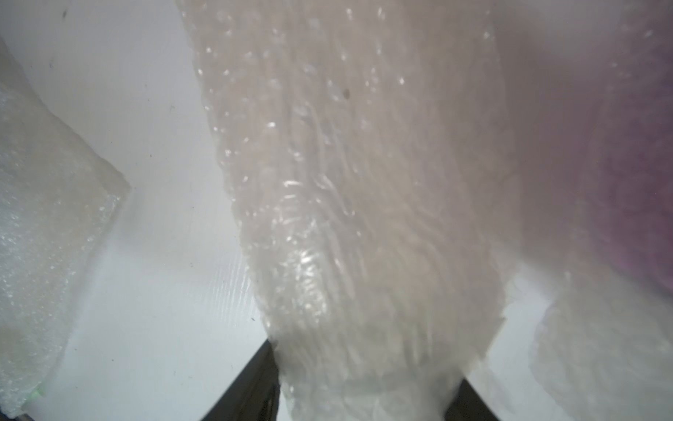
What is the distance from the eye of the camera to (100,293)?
0.223 m

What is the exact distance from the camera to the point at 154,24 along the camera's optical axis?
173 mm

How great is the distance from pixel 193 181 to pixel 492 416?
19.7cm

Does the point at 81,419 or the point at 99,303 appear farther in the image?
the point at 81,419

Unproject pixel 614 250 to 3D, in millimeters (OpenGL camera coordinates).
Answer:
(137, -18, -116)

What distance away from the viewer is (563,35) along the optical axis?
0.112 meters

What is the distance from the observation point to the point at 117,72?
187 millimetres

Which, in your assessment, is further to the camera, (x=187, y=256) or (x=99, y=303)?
(x=99, y=303)

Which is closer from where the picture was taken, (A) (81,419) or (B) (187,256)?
(B) (187,256)

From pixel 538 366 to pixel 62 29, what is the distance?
1.294ft

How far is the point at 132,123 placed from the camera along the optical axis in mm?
189

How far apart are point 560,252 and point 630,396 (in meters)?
0.079

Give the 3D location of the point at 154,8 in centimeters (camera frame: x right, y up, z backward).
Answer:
(-12.4, 12.9, -17.1)

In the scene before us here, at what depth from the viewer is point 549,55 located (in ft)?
0.376

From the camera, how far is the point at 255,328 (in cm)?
18.3

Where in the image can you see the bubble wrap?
(362,207)

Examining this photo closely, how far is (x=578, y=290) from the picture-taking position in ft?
0.404

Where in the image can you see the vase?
[650,176]

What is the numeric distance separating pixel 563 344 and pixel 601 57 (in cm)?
13.5
